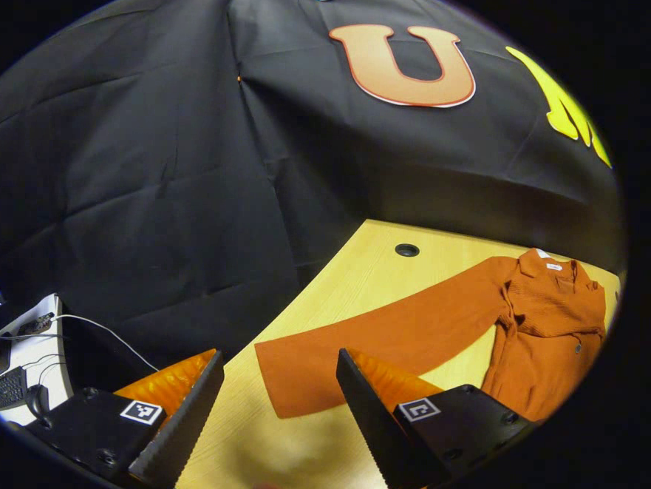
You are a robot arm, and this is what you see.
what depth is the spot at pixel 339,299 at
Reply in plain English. 0.336 m or so.
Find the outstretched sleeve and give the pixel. 373,340
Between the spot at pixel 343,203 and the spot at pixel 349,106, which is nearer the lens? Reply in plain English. Closer: the spot at pixel 349,106
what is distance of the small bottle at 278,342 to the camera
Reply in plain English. I can't tell, because I don't see any small bottle.
